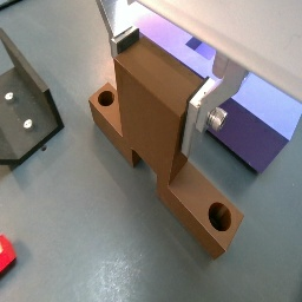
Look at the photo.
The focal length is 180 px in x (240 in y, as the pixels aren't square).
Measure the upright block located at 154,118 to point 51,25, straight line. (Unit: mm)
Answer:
Approx. 302 millimeters.
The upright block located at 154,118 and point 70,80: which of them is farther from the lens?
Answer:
Point 70,80.
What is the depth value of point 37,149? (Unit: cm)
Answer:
Approx. 21.5 centimeters.
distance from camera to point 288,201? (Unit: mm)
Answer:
Approx. 197 millimeters.
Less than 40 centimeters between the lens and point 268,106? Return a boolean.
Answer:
True
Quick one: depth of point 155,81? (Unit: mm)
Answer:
Approx. 121 millimeters.
